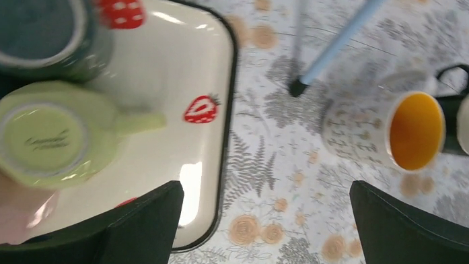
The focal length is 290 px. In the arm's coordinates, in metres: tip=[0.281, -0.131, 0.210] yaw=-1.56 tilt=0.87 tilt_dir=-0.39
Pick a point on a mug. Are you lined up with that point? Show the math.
Mug: at (58, 129)
Spot straight below the gripper: (197, 148)
Offset right in the picture ~ -0.106 m
Offset up in the picture ~ 0.026 m
Picture right, in the arm's axes = (cos(yaw), sin(yaw)) = (cos(-1.56), sin(-1.56)) = (0.011, -1.000)
Picture up, in the arm's axes = (-sin(yaw), cos(yaw)) = (1.000, 0.011)
Move = offset right * picture right + offset up * picture up = -0.106 * (0.011, -1.000) + 0.026 * (1.000, 0.011) = (0.025, 0.106) m
Goal = tip + move = (0.281, -0.131) + (0.025, 0.106) = (0.306, -0.025) m
Length of the move = sqrt(0.025**2 + 0.106**2) = 0.109 m
Lined up (within 0.02 m)? 0.109 >= 0.02, so no
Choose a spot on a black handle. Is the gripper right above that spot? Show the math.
Black handle: at (467, 69)
Spot straight below the gripper: (197, 148)
Offset right in the picture ~ 0.321 m
Offset up in the picture ~ 0.098 m
Picture right, in the arm's axes = (cos(yaw), sin(yaw)) = (cos(-1.56), sin(-1.56)) = (0.011, -1.000)
Picture up, in the arm's axes = (-sin(yaw), cos(yaw)) = (1.000, 0.011)
Move = offset right * picture right + offset up * picture up = 0.321 * (0.011, -1.000) + 0.098 * (1.000, 0.011) = (0.102, -0.320) m
Goal = tip + move = (0.281, -0.131) + (0.102, -0.320) = (0.383, -0.451) m
Length of the move = sqrt(0.102**2 + (-0.320)**2) = 0.336 m
Lined up (within 0.02 m)? 0.336 >= 0.02, so no
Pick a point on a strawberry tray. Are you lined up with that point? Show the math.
Strawberry tray: at (169, 74)
Spot straight below the gripper: (197, 148)
Offset right in the picture ~ -0.028 m
Offset up in the picture ~ 0.080 m
Picture right, in the arm's axes = (cos(yaw), sin(yaw)) = (cos(-1.56), sin(-1.56)) = (0.011, -1.000)
Picture up, in the arm's axes = (-sin(yaw), cos(yaw)) = (1.000, 0.011)
Move = offset right * picture right + offset up * picture up = -0.028 * (0.011, -1.000) + 0.080 * (1.000, 0.011) = (0.080, 0.029) m
Goal = tip + move = (0.281, -0.131) + (0.080, 0.029) = (0.361, -0.102) m
Length of the move = sqrt(0.080**2 + 0.029**2) = 0.085 m
Lined up (within 0.02 m)? 0.085 >= 0.02, so no
